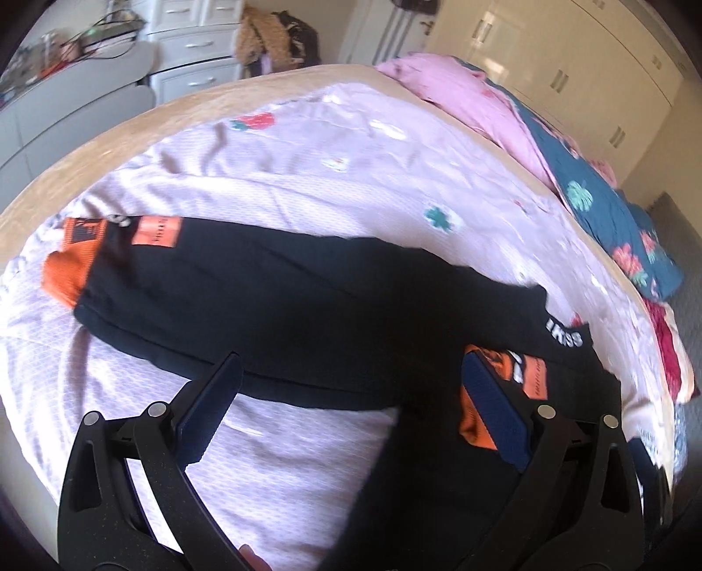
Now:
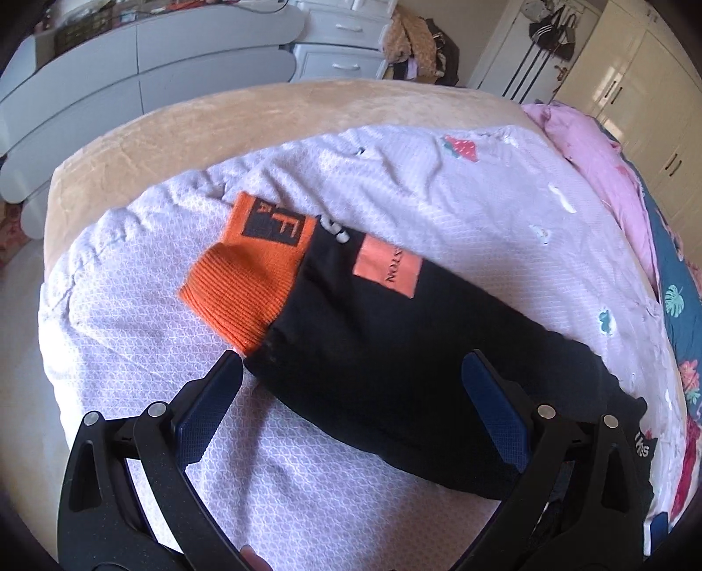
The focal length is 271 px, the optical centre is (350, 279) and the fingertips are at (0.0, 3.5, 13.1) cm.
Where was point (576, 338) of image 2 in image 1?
[387, 239]
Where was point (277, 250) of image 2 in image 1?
[86, 244]
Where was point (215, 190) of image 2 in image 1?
[60, 223]
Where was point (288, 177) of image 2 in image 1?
[97, 198]
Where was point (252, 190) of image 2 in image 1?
[75, 214]
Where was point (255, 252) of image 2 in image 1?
[74, 250]
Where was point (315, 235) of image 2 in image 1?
[106, 227]
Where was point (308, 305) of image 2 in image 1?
[101, 270]
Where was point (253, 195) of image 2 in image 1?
[75, 217]
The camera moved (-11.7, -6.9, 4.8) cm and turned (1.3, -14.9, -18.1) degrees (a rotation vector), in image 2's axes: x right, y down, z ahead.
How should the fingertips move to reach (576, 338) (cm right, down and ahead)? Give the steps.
In image 1: (387, 239)
Lens distortion: too large to triangulate
Depth by eye ≈ 19.4 cm
Right of the camera ≈ 22.5 cm
Down from the camera ≈ 5.9 cm
Offset = (right, down, depth) - fingertips = (22.5, 5.9, 19.4) - (0.0, 3.5, 13.1) = (22.5, 2.4, 6.3) cm
Between the fingers? no
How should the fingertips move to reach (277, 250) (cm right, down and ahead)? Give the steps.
In image 1: (86, 244)
Lens distortion: too large to triangulate
Depth by eye ≈ 14.4 cm
Right of the camera = (x - centre x) × depth / focal length = (277 - 350) × 14.4 / 271 = -3.9 cm
Down from the camera = (y - centre y) × depth / focal length = (250 - 279) × 14.4 / 271 = -1.5 cm
Offset = (right, down, depth) - fingertips = (-3.9, -1.5, 14.4) - (0.0, 3.5, 13.1) = (-3.9, -5.0, 1.3) cm
Between the fingers? no
